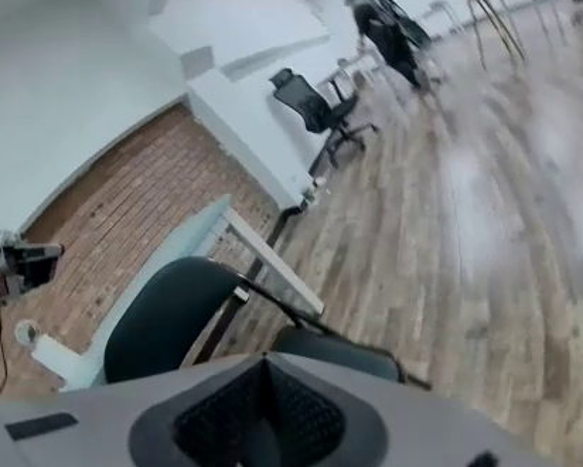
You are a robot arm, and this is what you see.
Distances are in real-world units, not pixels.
Between the point at x=248, y=302 and the point at x=137, y=119, the distance is 1.55 metres.
Between the point at x=396, y=152 and the point at x=292, y=96, the distance is 1.33 metres.
Between the point at x=353, y=224 and the point at x=143, y=231, the distance is 1.40 metres.
The distance between the camera and the point at x=375, y=210 comes out to 1.41 metres.
The camera sees the point at x=396, y=152 at a depth of 1.73 metres.
The point at x=353, y=224 sits 1.46 metres from the camera.
From the viewpoint of this photo, the point at x=137, y=119 is 1.13 metres away.
When the point at x=292, y=96 and the point at x=248, y=302 are compared by distance to the camera, the closer is the point at x=248, y=302.
